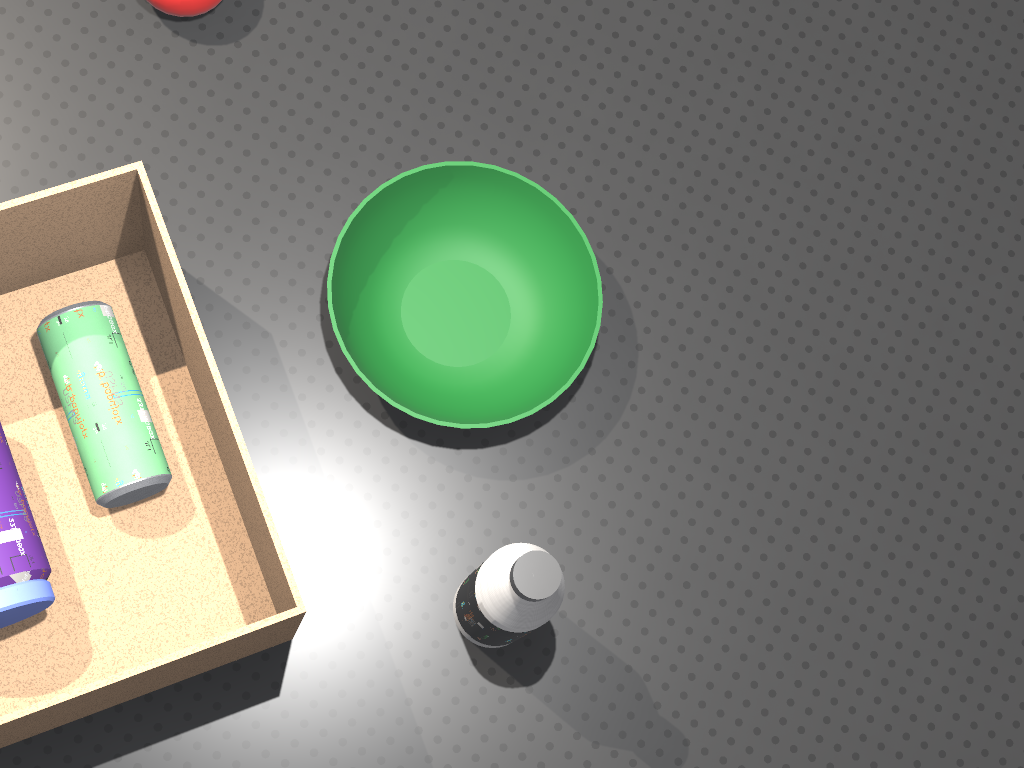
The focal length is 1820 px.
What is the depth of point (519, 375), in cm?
131.0
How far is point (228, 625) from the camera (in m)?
1.246
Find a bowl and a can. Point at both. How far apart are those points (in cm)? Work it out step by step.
Bowl: pixel (464, 294), depth ~ 132.8 cm
Can: pixel (103, 404), depth ~ 121.4 cm
Gap across the image ~ 25.0 cm
Depth gap = 132.8 - 121.4 = 11.4 cm
Distance = sqrt(gap across the image**2 + depth gap**2) = sqrt(25.0**2 + 11.4**2) = 27.5 cm
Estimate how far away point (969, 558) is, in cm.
135.0
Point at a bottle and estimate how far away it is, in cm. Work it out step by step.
Position in the image: (509, 595)
Edges: (480, 565), (537, 627)
Span in the image = sqrt((537 - 480)**2 + (627 - 565)**2) = 84 px
Actual span ~ 5.4 cm
Distance from the camera = focal length * actual span / span in the image = 1820 * 5.4 / 84 = 117.0 cm
